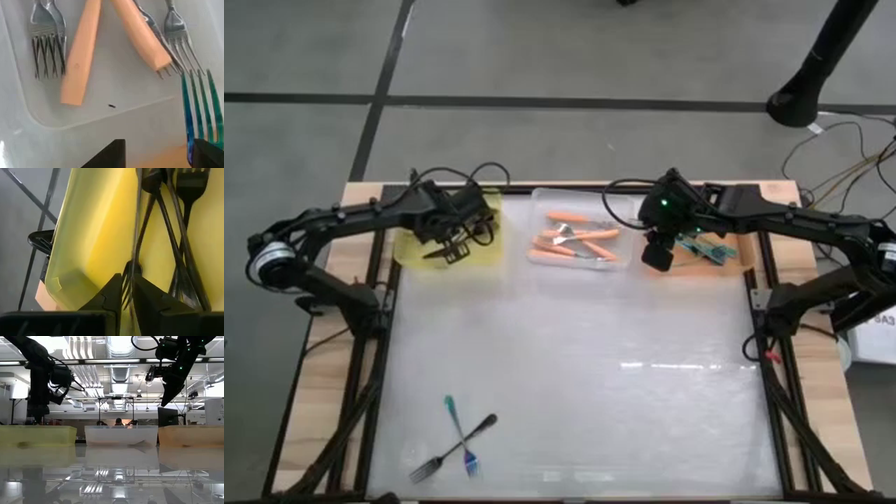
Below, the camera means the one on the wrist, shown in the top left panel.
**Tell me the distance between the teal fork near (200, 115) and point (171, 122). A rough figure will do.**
around 7 cm

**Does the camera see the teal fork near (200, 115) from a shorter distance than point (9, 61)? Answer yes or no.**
yes

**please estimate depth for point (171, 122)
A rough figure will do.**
around 25 cm

